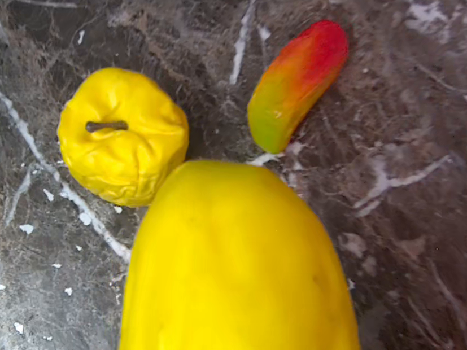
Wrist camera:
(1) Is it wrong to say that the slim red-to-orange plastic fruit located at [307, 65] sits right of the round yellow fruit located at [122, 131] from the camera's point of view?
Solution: no
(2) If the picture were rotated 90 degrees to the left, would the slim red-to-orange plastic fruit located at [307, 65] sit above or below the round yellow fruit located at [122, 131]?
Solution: above
